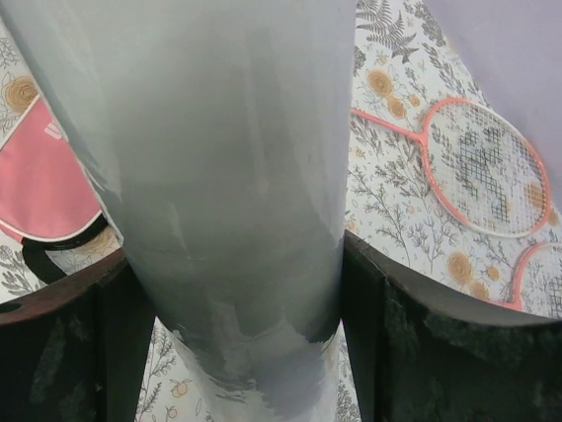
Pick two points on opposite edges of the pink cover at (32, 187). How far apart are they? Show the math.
Physical span ≈ 10.0 cm
Edge pixels: (5, 139), (61, 239)
Span in pixels = √((61 - 5)² + (239 - 139)²) = 115 px
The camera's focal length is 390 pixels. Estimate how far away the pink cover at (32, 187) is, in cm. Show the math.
Distance = focal length · physical span / span in pixels = 390 · 10.0 / 115 = 33.9 cm
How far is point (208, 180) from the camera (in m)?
0.07
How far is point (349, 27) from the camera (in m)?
0.07
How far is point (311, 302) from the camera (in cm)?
10.3
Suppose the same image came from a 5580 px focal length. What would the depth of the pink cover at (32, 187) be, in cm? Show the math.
Distance = focal length · physical span / span in pixels = 5580 · 10.0 / 115 = 485.2 cm
